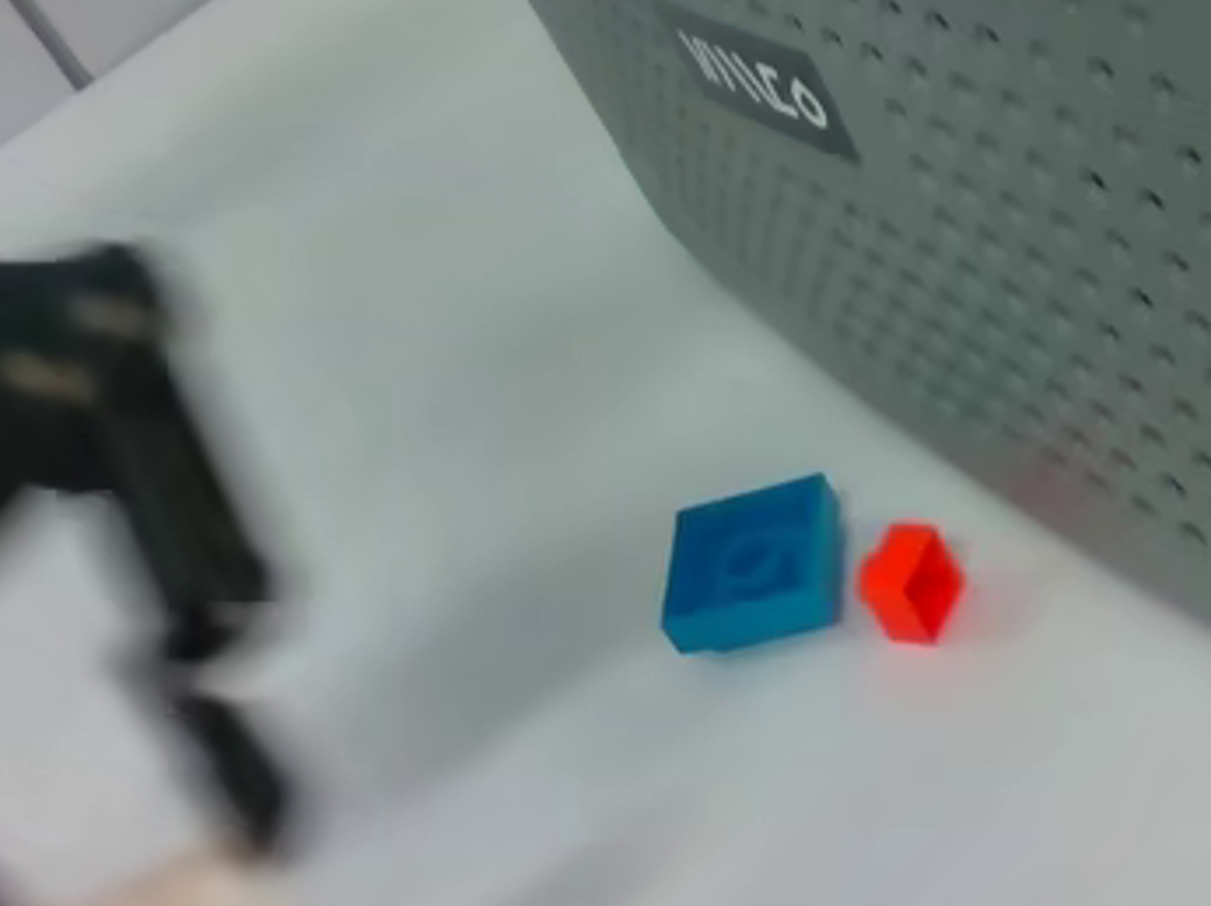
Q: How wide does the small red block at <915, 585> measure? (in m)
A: 0.018 metres
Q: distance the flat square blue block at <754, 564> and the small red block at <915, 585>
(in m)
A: 0.037 metres
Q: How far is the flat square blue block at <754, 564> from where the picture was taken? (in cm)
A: 39.7 centimetres
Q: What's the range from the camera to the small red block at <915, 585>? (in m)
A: 0.372 metres
